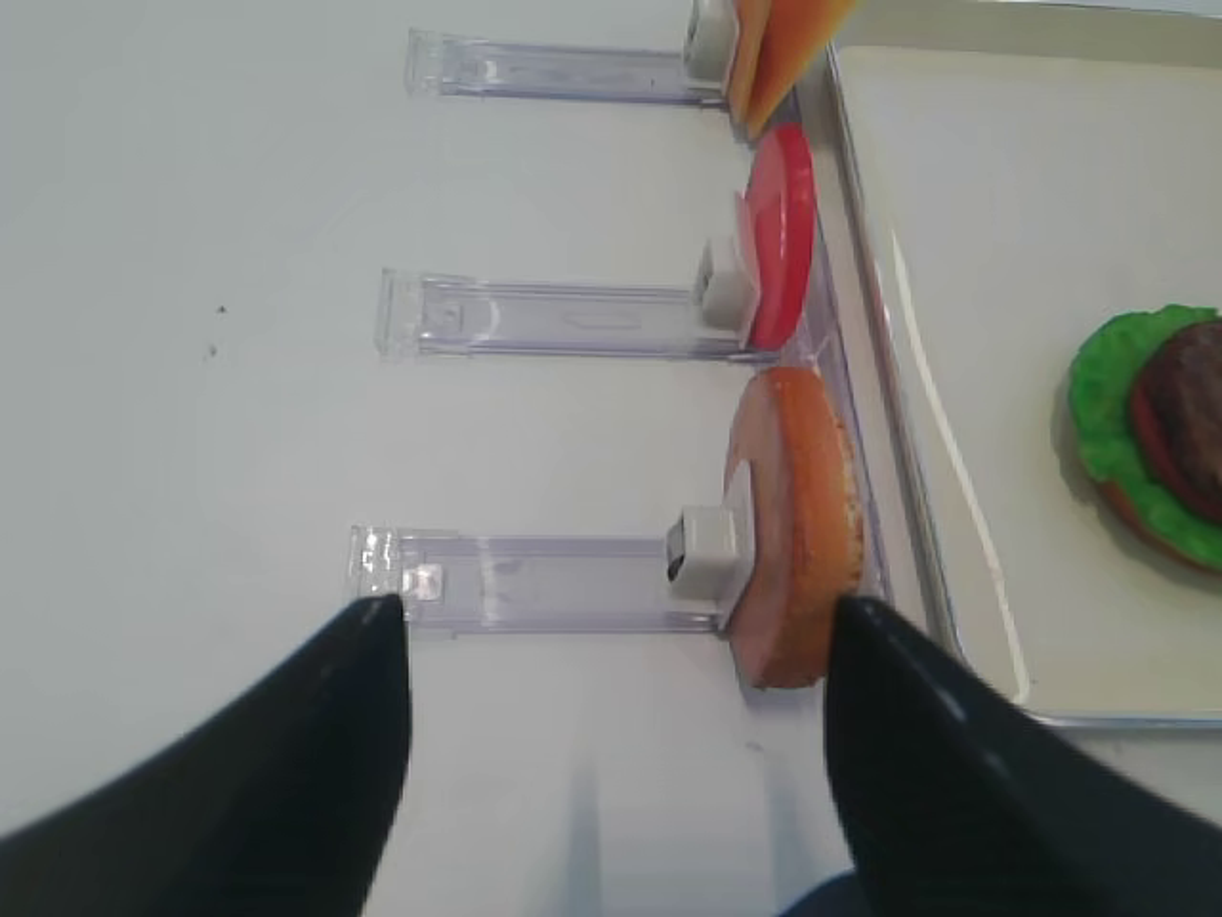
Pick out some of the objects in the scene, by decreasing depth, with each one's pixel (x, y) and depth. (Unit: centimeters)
- clear plastic rail: [436, 63], 45.3 cm
- white tray: [1022, 178], 44.7 cm
- clear plastic rail: [417, 314], 37.6 cm
- green toy lettuce: [1104, 369], 36.3 cm
- toy burger bun: [1146, 388], 34.9 cm
- brown toy patty: [1175, 405], 33.7 cm
- clear plastic rail: [455, 583], 31.9 cm
- toy burger bun: [808, 522], 23.7 cm

